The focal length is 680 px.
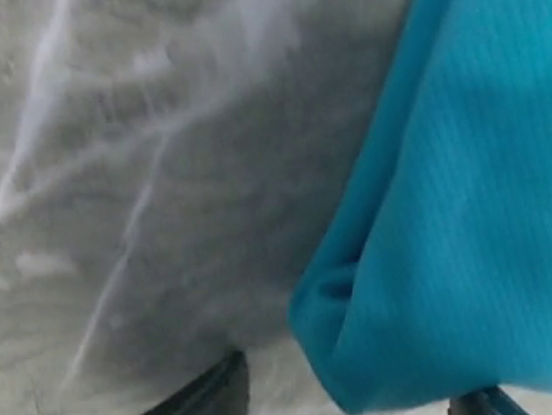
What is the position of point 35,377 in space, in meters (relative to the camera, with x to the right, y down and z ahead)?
(-0.046, 0.033, 0.136)

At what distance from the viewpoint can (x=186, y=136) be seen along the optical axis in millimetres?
117

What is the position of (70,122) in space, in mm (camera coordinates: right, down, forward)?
(-31, -12, 110)

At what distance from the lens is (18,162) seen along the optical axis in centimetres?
11.2

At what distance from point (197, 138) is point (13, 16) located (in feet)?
0.10

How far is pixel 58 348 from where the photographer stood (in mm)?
134

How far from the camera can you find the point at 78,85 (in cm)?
10.8

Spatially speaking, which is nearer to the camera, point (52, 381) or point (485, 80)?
point (485, 80)

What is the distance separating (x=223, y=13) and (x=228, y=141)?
2.1 cm

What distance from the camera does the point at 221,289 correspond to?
13.7 cm

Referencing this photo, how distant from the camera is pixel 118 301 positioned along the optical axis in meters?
0.13

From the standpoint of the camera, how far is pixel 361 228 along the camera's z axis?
13.1 centimetres

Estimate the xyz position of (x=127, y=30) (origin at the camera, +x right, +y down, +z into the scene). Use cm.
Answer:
(-2.1, -2.5, 10.5)

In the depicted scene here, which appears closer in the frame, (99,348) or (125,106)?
(125,106)

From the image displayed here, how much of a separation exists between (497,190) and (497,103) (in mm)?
15

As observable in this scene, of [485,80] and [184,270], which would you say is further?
[184,270]

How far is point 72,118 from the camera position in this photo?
11.0 centimetres

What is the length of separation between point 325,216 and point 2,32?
2.44 inches

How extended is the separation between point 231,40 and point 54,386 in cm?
7.7

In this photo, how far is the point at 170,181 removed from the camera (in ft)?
0.40
